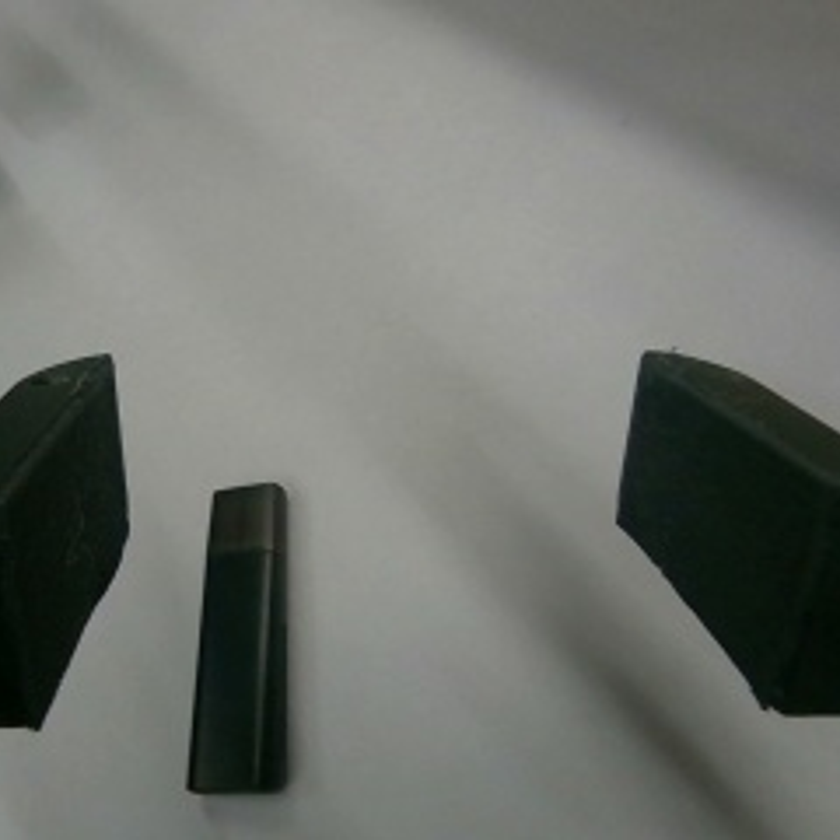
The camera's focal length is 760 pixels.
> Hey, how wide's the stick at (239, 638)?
1.7 centimetres
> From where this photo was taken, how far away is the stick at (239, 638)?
14.7 centimetres
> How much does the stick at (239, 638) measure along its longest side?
5.9 centimetres
